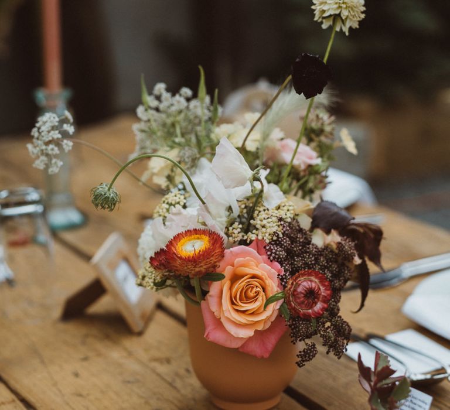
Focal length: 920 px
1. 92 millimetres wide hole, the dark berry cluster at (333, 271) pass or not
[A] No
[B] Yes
B
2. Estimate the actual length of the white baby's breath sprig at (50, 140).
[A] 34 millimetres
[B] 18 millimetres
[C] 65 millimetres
C
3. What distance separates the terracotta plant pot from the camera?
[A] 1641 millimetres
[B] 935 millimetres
B
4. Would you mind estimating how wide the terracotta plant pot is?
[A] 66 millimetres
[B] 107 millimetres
B
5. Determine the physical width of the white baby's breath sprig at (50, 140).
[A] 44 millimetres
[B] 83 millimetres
A
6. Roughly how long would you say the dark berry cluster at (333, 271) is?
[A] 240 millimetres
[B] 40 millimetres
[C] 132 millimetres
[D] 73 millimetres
C
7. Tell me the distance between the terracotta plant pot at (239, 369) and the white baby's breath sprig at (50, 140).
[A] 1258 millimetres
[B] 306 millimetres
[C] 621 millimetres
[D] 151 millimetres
B
